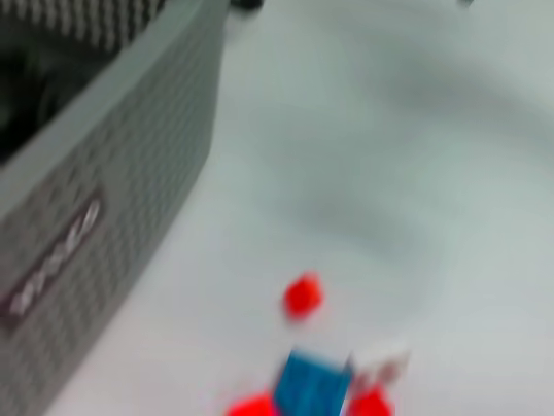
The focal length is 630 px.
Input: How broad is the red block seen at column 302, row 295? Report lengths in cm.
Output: around 2.5 centimeters
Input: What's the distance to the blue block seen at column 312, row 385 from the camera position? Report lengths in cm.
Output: around 29.7 centimeters
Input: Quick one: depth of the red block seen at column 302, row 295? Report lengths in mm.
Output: around 325 millimeters
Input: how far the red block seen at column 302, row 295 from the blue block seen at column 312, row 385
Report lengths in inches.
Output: around 1.8 inches
